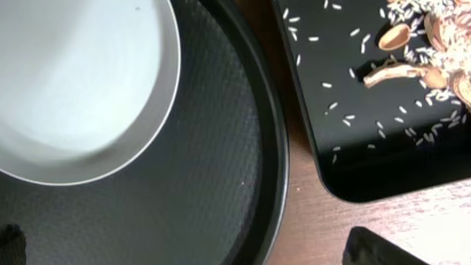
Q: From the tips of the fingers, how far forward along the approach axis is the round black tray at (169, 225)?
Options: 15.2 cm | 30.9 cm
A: 15.2 cm
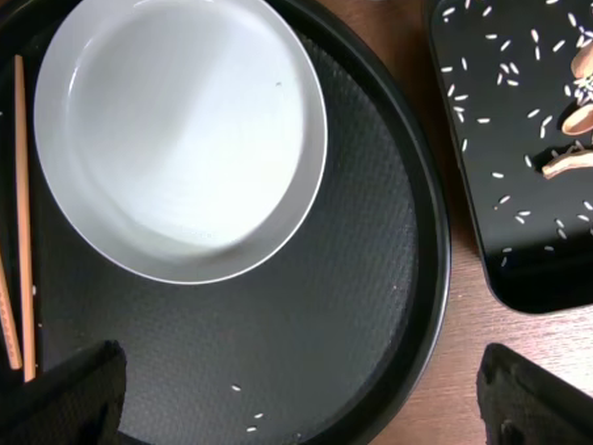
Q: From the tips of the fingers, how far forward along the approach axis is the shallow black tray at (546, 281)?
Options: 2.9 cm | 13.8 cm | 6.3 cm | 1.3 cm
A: 13.8 cm
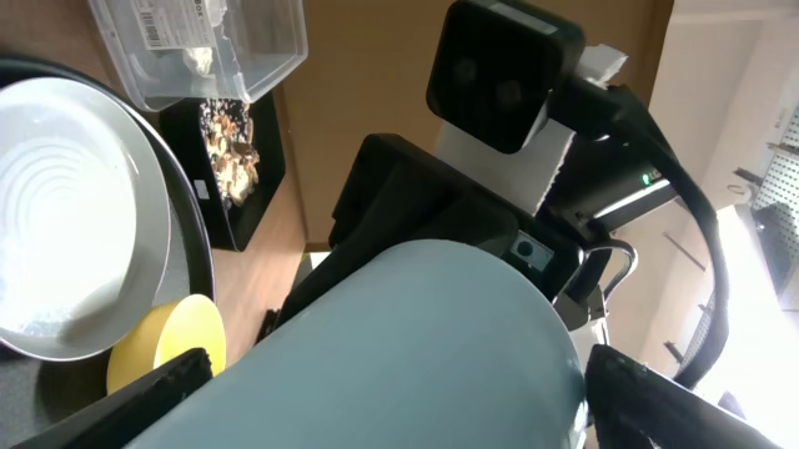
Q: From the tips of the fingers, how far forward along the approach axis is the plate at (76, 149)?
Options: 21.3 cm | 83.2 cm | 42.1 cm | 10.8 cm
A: 21.3 cm
